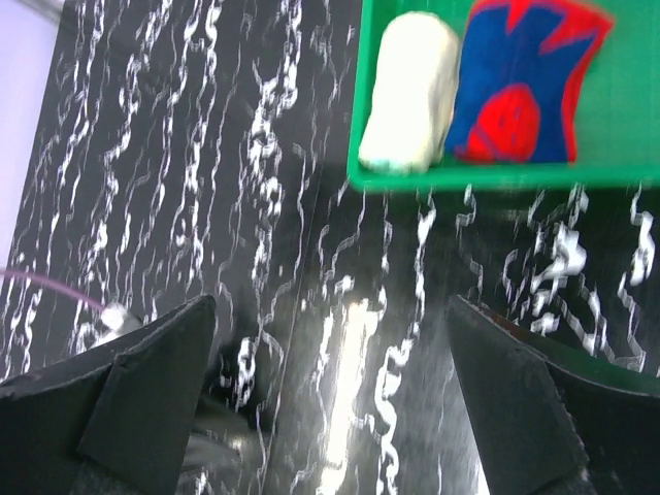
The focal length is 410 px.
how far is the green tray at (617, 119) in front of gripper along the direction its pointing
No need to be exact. about 219mm
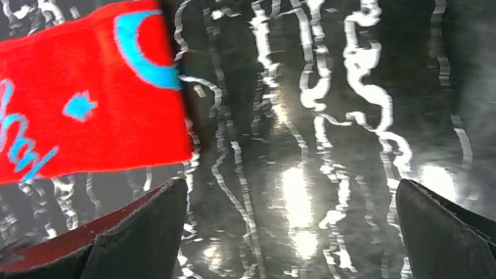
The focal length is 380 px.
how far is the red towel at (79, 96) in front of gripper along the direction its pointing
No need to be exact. about 170mm
